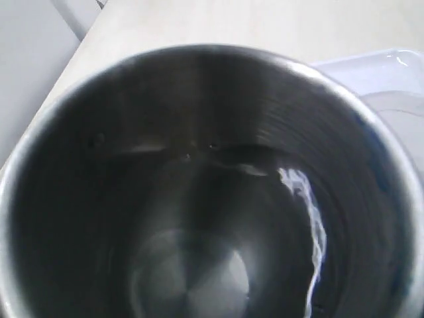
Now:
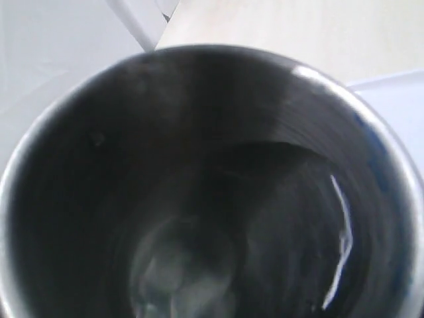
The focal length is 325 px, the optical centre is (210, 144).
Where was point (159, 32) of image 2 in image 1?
[93, 18]
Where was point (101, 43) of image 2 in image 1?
[26, 20]
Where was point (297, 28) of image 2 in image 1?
[228, 22]
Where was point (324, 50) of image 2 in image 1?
[251, 43]
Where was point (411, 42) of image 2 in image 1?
[323, 39]
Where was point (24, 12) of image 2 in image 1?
out of view
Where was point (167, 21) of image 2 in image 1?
[101, 8]
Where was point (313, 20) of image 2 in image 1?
[243, 17]
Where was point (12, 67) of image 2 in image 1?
out of view
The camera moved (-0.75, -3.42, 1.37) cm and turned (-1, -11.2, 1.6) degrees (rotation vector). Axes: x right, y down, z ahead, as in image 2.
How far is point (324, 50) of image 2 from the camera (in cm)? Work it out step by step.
Match in image 1: (251, 43)
Lens distortion: small
Without the rotation = (251, 43) rotated by (1, 11.2, -1.6) degrees = (315, 30)
Parallax in y = 30 - 50 = -20 px
Pixels from centre = 30 - 144 = -114 px
Depth = (focal length × move down - pixels from centre × move ahead) / parallax = (325 × (-3.42) - (-114) × 1.37) / (-20) = (-1111.5 - (-156.18)) / (-20) = -955.32 / (-20) = 47.8 cm
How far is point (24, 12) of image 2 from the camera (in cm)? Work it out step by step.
Match in image 1: out of view, so can't triangulate
Depth by eye ≈ 53.9 cm
